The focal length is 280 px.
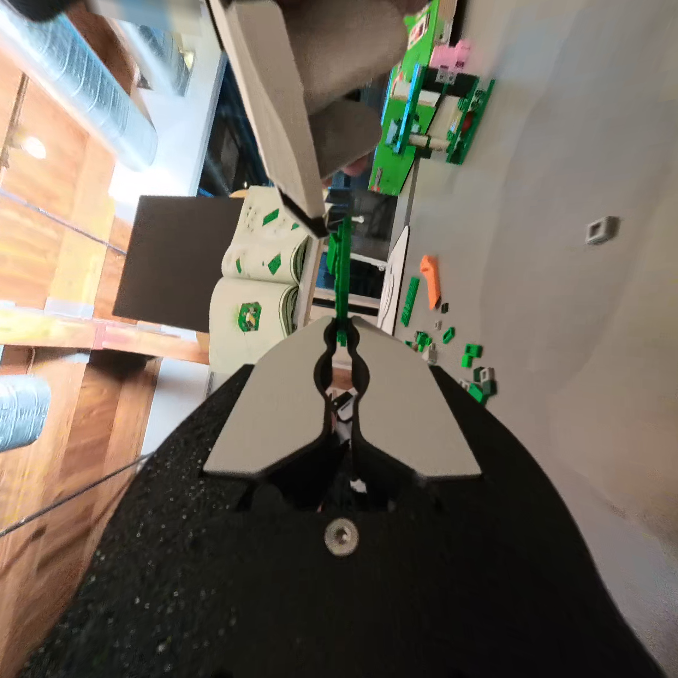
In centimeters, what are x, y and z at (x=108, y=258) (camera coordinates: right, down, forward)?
(-257.7, -90.3, 318.2)

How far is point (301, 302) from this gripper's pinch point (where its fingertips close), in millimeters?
372

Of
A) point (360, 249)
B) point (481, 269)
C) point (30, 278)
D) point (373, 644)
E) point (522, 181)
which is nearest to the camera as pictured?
point (373, 644)

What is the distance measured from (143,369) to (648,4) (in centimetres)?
459.2

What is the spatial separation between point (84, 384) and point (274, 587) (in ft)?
13.864

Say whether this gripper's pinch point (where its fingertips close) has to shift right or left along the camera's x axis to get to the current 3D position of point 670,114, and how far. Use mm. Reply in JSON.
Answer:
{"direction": "right", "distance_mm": 107}

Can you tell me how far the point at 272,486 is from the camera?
0.061 meters

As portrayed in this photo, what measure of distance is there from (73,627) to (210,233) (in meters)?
0.649

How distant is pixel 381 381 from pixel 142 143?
348.6 centimetres

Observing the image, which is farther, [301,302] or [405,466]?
[301,302]

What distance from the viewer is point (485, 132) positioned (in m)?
0.240

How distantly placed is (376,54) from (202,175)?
484.0cm

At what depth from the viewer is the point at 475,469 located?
0.212ft

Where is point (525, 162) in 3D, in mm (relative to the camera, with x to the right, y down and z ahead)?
(112, -106, 170)

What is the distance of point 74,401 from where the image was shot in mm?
2606

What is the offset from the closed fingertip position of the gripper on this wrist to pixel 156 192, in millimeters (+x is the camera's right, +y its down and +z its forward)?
(-1739, -1389, 2572)

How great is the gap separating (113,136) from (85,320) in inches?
59.84

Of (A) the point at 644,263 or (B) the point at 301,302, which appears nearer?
(A) the point at 644,263

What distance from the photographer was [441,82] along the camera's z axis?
246 mm

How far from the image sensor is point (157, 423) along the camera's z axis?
382.7 centimetres

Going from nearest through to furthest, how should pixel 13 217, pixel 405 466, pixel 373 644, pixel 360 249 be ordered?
pixel 373 644 < pixel 405 466 < pixel 13 217 < pixel 360 249

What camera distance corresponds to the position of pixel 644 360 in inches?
3.41

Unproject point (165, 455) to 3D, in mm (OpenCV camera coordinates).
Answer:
(-41, 27, 67)

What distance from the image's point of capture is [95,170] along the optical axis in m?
2.674

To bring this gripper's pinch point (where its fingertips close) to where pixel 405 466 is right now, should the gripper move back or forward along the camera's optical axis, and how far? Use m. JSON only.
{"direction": "back", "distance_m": 0.079}

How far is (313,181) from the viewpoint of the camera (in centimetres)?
9.6

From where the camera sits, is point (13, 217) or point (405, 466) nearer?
point (405, 466)
